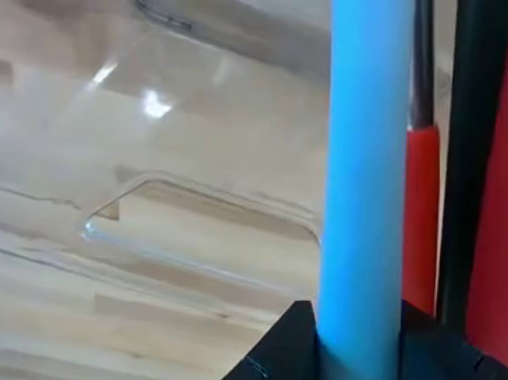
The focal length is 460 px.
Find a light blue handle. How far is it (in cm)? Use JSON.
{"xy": [362, 183], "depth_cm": 8.2}
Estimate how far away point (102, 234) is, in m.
0.268
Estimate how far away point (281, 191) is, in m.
0.232
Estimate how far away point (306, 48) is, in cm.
17.5
